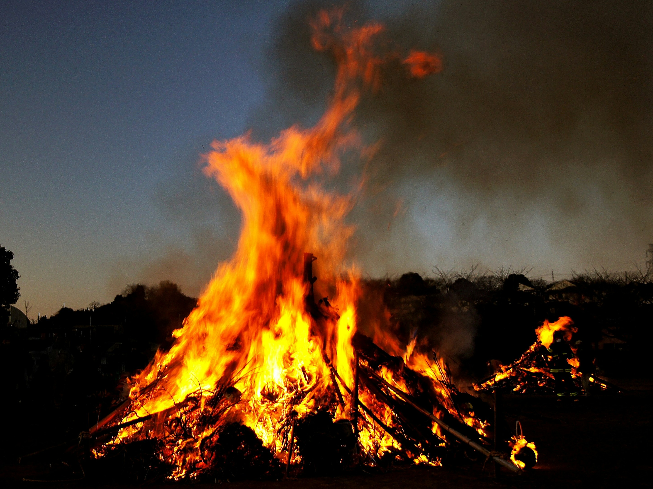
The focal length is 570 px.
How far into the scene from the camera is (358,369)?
7.71m

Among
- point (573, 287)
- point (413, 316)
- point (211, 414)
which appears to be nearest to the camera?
point (211, 414)

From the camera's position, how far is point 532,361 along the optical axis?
19804mm

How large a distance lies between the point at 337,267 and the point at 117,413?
4.39 meters

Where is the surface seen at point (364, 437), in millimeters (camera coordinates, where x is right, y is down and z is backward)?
(500, 2577, -7606)

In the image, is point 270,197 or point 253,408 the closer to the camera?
point 253,408

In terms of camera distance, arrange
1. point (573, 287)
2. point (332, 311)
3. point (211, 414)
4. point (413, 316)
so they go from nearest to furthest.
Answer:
point (211, 414)
point (332, 311)
point (413, 316)
point (573, 287)

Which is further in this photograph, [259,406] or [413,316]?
[413,316]

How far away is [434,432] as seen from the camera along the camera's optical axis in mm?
8004

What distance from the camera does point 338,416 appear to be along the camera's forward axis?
7652 millimetres

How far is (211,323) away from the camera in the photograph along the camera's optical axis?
9.14 metres

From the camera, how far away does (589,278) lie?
130ft

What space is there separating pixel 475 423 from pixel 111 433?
529 centimetres

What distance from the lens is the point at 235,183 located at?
9617 mm

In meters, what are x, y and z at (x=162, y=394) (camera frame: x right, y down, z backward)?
(-2.47, 2.27, -8.38)

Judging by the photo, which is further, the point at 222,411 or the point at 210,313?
the point at 210,313

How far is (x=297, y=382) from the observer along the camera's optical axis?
26.3ft

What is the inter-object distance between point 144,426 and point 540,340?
1572cm

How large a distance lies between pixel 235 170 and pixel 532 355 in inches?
566

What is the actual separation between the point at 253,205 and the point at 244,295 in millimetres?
1526

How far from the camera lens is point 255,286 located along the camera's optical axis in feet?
30.0

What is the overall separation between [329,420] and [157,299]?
16796mm

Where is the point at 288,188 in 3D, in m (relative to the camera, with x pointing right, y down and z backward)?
(-0.64, -0.94, -9.51)
